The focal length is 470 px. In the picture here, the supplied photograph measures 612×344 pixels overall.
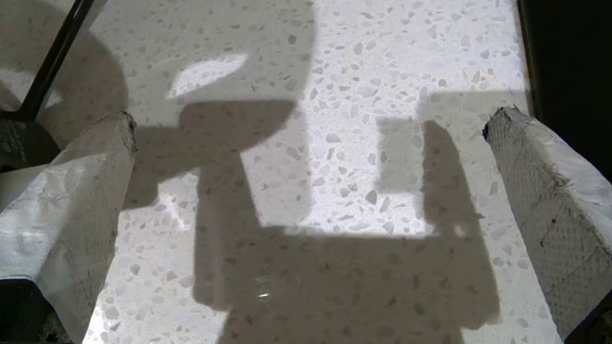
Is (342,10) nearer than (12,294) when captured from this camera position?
No

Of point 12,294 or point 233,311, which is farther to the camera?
point 233,311

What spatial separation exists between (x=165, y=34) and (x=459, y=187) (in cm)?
13.7

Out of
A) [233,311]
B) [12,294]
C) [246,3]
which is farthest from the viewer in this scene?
[246,3]

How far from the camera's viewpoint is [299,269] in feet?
0.531

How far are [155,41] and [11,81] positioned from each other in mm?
73

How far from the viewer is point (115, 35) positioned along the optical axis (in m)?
0.202

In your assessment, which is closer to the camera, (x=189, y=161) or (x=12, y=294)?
(x=12, y=294)

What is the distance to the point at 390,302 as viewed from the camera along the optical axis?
15.6 centimetres

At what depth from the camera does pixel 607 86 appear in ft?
0.558

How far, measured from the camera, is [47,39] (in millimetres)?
208

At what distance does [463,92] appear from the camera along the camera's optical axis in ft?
0.576

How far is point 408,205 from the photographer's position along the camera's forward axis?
0.165 m

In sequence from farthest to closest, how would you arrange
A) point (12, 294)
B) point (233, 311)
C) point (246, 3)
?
point (246, 3)
point (233, 311)
point (12, 294)

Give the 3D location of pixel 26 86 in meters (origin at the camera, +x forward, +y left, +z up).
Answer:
(0.201, 0.129, 0.039)

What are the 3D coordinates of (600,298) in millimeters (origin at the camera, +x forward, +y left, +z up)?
(80, -48, -21)

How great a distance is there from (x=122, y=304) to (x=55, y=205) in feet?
0.314

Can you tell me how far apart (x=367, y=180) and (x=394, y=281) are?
36mm

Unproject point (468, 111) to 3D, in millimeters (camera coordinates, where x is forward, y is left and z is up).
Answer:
(173, -59, 22)

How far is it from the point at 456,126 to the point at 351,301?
73 mm

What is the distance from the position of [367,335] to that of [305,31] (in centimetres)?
11.9

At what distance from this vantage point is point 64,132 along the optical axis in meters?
0.189

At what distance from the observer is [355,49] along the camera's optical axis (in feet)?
0.610
